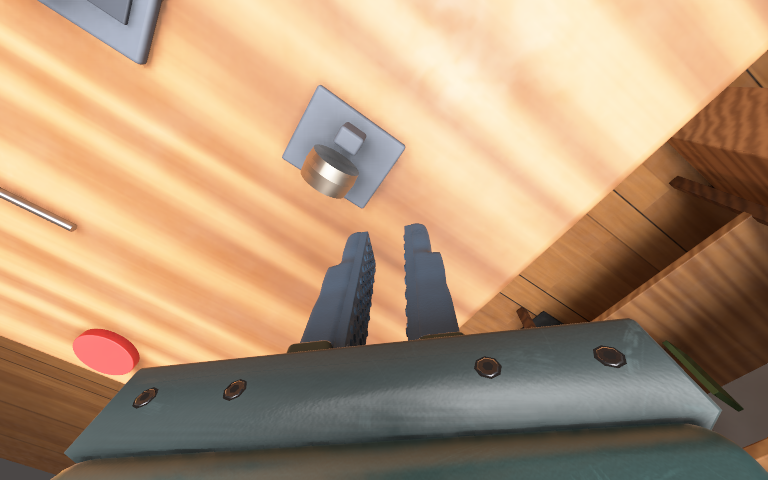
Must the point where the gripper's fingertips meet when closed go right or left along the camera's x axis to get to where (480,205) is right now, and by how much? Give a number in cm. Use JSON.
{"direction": "right", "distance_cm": 7.0}

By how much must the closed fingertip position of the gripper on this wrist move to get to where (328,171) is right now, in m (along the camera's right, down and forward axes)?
(-0.035, -0.043, 0.024)

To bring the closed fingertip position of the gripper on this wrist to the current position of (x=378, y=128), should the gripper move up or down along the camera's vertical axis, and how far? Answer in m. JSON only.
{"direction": "up", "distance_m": 0.076}

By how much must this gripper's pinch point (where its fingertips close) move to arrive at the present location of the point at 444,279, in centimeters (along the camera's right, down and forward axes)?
(1.8, 1.1, -5.0)

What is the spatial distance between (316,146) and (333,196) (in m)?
0.032

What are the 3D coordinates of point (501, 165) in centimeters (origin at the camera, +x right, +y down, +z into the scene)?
(8.2, -5.2, 21.3)

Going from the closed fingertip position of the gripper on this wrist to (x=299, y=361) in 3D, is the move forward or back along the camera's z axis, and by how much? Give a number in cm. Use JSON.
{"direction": "back", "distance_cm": 8.7}

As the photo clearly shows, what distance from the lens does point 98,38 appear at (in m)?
0.181

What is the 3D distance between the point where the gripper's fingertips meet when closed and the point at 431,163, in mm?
89

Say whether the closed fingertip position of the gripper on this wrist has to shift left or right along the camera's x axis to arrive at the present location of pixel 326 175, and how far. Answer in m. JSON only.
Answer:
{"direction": "left", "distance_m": 0.037}

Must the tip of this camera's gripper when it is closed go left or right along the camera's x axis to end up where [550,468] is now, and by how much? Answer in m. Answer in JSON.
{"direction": "right", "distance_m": 0.019}

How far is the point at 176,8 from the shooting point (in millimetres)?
178

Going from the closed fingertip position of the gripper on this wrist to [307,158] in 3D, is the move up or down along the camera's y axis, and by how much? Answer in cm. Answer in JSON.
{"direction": "up", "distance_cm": 5.2}

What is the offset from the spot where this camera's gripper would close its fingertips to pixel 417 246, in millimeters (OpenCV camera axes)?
(11, 0, -27)

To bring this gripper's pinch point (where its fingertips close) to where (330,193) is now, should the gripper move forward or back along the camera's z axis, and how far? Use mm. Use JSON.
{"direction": "forward", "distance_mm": 33}

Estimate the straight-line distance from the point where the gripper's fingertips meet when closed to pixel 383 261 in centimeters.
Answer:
10.3

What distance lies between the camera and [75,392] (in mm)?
2064

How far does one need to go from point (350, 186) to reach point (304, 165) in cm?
3.0

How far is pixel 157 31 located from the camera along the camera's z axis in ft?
0.604

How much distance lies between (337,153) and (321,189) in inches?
1.29
